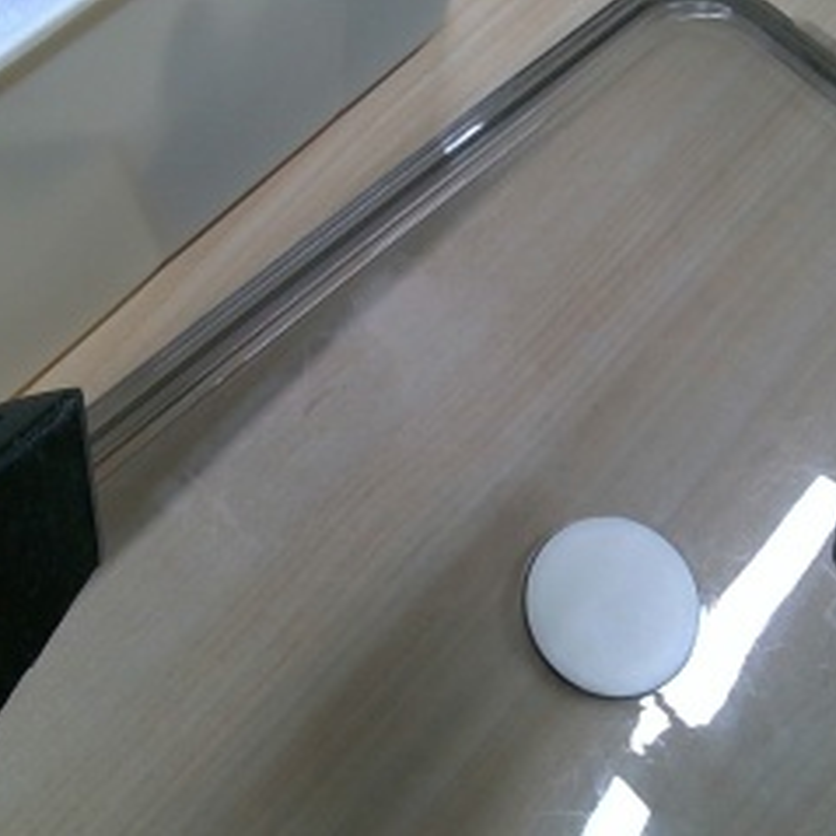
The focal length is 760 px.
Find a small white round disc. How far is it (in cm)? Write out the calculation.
Position in the image: (610, 589)
Edge pixels: (612, 519), (612, 694)
Size in pixels = 694 − 519 = 175 px
Physical size ≈ 3.4 cm
Depth = focal length × physical size ÷ size in pixels = 760 × 3.4 ÷ 175 = 14.8 cm
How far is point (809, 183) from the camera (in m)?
0.19
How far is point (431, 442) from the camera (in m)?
0.17
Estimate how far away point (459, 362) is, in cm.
17.3
